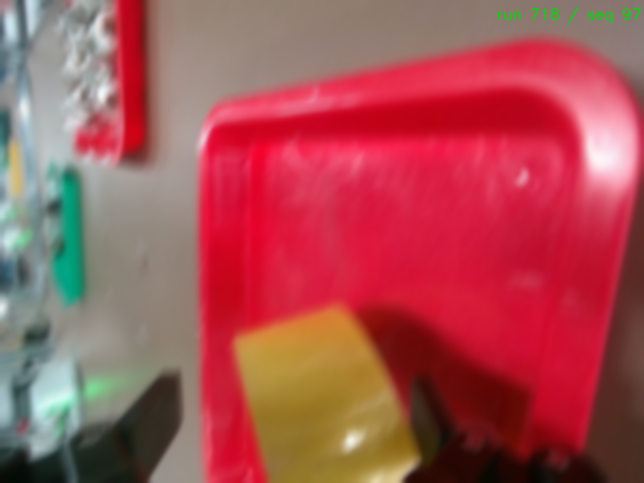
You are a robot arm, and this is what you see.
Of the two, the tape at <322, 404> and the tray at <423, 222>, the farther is the tray.
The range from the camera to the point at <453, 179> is 16cm.
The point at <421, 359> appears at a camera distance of 19cm.
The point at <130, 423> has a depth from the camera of 11cm.
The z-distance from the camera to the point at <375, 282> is 20cm.
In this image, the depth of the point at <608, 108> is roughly 10cm.
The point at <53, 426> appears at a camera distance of 108cm.
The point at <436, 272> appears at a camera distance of 17cm.
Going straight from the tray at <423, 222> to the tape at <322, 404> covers 9cm.
